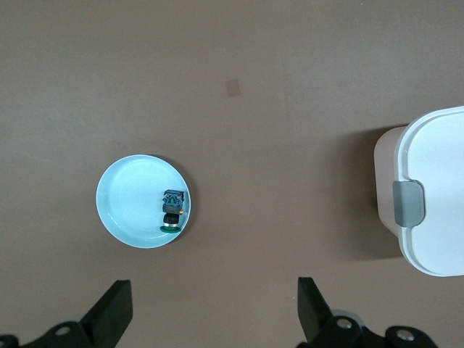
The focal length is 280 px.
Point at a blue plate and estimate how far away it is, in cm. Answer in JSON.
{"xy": [131, 188], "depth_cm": 54.9}
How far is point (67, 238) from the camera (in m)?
0.575
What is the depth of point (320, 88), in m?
0.506
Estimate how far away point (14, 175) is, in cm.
55.9
